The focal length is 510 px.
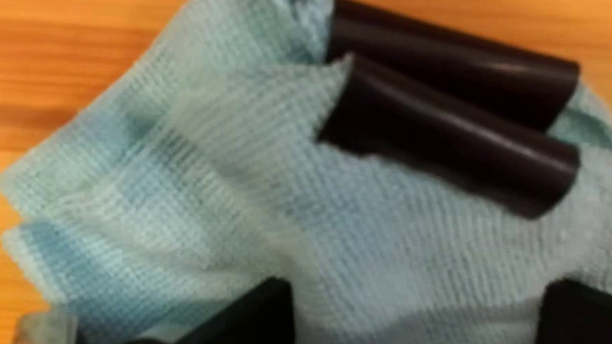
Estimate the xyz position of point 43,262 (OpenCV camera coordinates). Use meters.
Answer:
(-0.070, 0.024, 0.137)

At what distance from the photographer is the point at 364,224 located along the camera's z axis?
0.408 feet

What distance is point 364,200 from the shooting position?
122 millimetres

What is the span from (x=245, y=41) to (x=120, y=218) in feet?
0.19

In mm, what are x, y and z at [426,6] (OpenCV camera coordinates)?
(31, -43, 134)

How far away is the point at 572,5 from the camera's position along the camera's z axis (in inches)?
5.12

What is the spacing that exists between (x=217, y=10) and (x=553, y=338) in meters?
0.12

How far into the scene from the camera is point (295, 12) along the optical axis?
11.6 centimetres

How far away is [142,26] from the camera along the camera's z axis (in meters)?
0.14

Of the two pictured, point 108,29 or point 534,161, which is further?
point 108,29

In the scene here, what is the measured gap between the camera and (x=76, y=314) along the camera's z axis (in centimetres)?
13.7

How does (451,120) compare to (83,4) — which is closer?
(451,120)

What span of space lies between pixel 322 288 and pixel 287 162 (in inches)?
1.36

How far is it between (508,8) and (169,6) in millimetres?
87

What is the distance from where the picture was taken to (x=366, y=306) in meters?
0.13

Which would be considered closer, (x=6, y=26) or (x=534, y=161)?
(x=534, y=161)

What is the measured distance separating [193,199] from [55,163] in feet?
0.12

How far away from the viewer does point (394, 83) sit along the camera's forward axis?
11.2 cm

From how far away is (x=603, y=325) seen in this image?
124 mm

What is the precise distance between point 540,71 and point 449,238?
1.73 inches

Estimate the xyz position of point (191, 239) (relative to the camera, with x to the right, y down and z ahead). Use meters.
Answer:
(-0.031, 0.018, 0.138)
